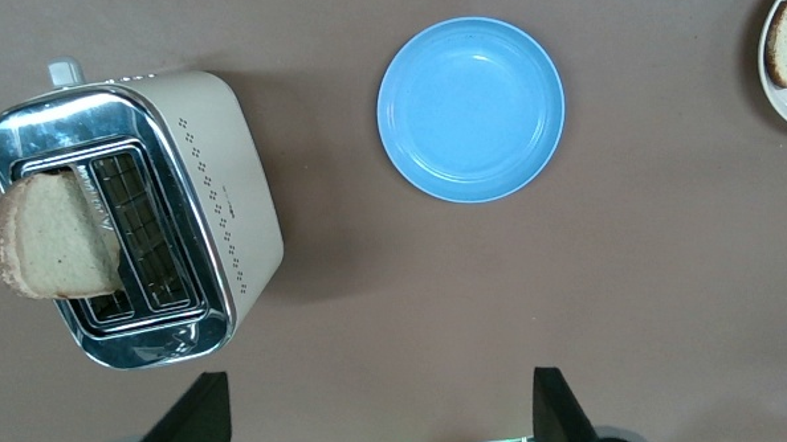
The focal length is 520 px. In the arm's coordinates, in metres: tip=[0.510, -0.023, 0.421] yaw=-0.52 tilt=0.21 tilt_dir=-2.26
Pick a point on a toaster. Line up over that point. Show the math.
Toaster: pixel (158, 148)
Spot straight below the gripper: (421, 131)
Gap right in the image ≈ -0.201 m
Gap up in the image ≈ 0.022 m (measured parallel to the ground, though from here the point appears below the landing spot)
Image right, in the arm's axes = (cos(yaw), sin(yaw)) = (cos(-0.52), sin(-0.52)) = (0.868, -0.497)
Image up, in the arm's axes = (-sin(yaw), cos(yaw)) = (0.497, 0.868)
Move = gap right × image right + gap up × image up = -0.201 × (0.868, -0.497) + 0.022 × (0.497, 0.868) = (-0.164, 0.119) m
Target = tip + move = (0.510, -0.023) + (-0.164, 0.119) = (0.346, 0.096) m
Distance to move = √((-0.164)² + 0.119²) = 0.203 m
Lined up before moving (within 0.02 m)? 0.203 ≥ 0.02, so no
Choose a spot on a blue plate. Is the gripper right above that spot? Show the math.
Blue plate: pixel (471, 98)
Spot straight below the gripper: (421, 131)
Gap right in the image ≈ 0.054 m
Gap up in the image ≈ 0.034 m
Image right, in the arm's axes = (cos(yaw), sin(yaw)) = (cos(-0.52), sin(-0.52)) = (0.868, -0.497)
Image up, in the arm's axes = (-sin(yaw), cos(yaw)) = (0.497, 0.868)
Move = gap right × image right + gap up × image up = 0.054 × (0.868, -0.497) + 0.034 × (0.497, 0.868) = (0.064, 0.003) m
Target = tip + move = (0.510, -0.023) + (0.064, 0.003) = (0.574, -0.020) m
Distance to move = √(0.064² + 0.003²) = 0.064 m
Lined up (within 0.02 m)? 0.064 ≥ 0.02, so no
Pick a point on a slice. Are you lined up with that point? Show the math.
Slice: pixel (52, 254)
Spot straight below the gripper: (421, 131)
Gap right in the image ≈ -0.281 m
Gap up in the image ≈ -0.053 m
Image right, in the arm's axes = (cos(yaw), sin(yaw)) = (cos(-0.52), sin(-0.52)) = (0.868, -0.497)
Image up, in the arm's axes = (-sin(yaw), cos(yaw)) = (0.497, 0.868)
Move = gap right × image right + gap up × image up = -0.281 × (0.868, -0.497) + (-0.053) × (0.497, 0.868) = (-0.270, 0.094) m
Target = tip + move = (0.510, -0.023) + (-0.270, 0.094) = (0.240, 0.071) m
Distance to move = √((-0.270)² + 0.094²) = 0.286 m
Lined up (within 0.02 m)? 0.286 ≥ 0.02, so no
